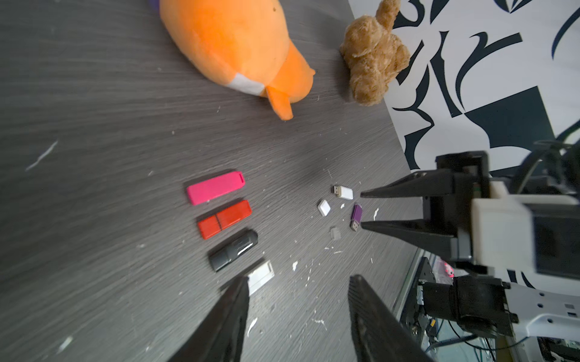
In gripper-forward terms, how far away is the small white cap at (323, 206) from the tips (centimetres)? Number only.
19.2
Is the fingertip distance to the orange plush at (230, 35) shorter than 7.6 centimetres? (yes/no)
no
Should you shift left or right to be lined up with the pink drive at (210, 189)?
left
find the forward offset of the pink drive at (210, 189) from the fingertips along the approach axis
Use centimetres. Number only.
11.1
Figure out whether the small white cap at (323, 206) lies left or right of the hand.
right
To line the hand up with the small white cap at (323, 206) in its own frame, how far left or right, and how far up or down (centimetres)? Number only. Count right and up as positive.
(4.2, -9.2)
